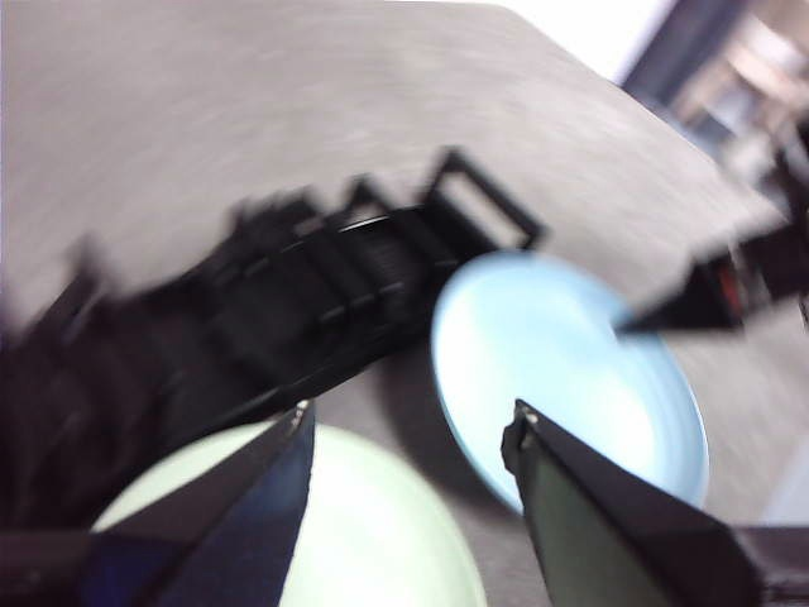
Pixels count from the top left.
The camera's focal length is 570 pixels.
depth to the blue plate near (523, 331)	444 millimetres.
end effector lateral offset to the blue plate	85 millimetres to the right.
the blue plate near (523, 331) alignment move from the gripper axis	85 millimetres to the right; 104 millimetres down.
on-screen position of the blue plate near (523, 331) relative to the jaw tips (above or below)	Above.
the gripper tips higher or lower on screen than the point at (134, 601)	Higher.
